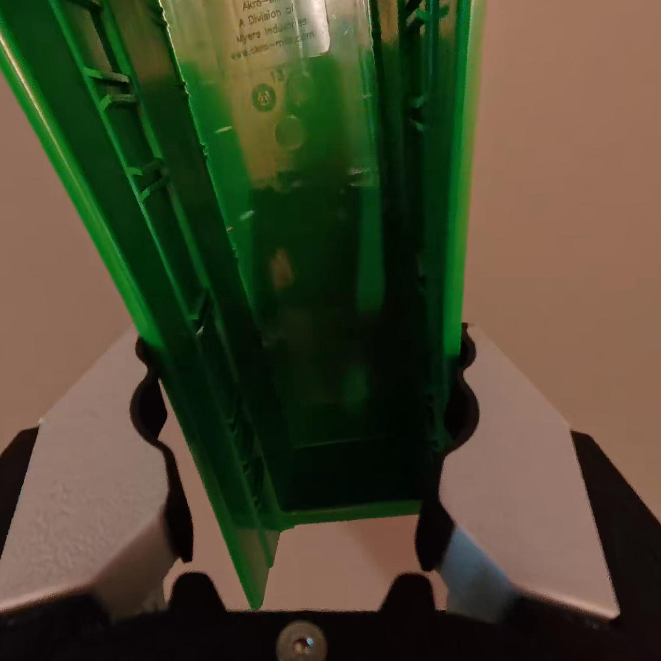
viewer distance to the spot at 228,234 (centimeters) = 17.5
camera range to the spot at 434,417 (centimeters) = 14.4
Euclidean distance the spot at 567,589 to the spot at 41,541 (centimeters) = 7.9
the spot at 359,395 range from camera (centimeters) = 21.0
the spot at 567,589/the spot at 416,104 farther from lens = spot at 416,104
